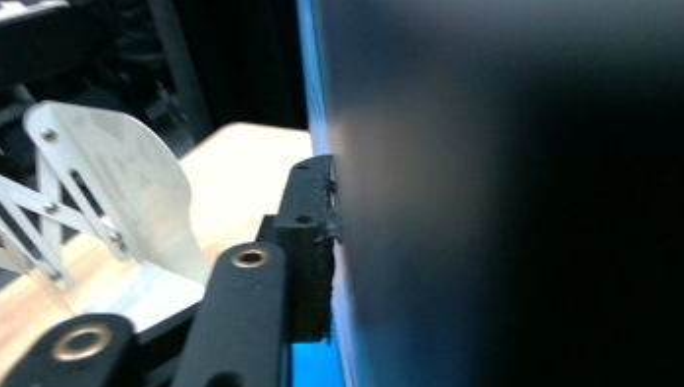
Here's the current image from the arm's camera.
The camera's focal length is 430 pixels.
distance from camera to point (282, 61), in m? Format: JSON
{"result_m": 1.345}

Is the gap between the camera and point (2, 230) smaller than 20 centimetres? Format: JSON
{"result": false}

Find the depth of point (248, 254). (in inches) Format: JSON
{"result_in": 2.9}

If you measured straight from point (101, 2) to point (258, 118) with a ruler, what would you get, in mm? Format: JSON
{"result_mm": 760}

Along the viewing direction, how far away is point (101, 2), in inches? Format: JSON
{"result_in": 63.6}

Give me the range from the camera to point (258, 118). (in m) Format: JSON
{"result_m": 1.520}

